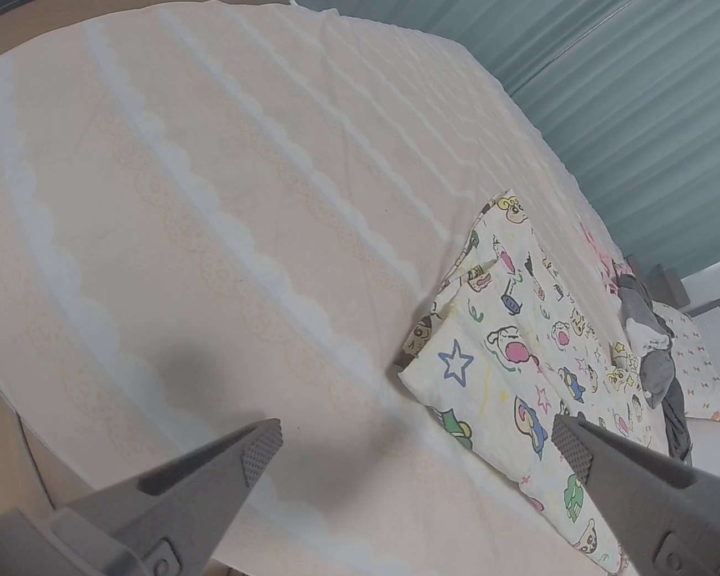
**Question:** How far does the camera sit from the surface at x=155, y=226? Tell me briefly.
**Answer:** Roughly 125 mm from the viewpoint.

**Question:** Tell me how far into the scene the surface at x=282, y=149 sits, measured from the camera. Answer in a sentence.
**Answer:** It's about 189 mm away.

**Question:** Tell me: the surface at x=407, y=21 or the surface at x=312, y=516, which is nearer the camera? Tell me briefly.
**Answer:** Should be the surface at x=312, y=516.

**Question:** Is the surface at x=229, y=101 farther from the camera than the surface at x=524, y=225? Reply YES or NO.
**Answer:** NO

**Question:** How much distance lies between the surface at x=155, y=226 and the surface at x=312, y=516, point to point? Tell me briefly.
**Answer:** Around 150 mm, point to point.

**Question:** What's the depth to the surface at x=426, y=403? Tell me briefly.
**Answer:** Depth: 150 mm.

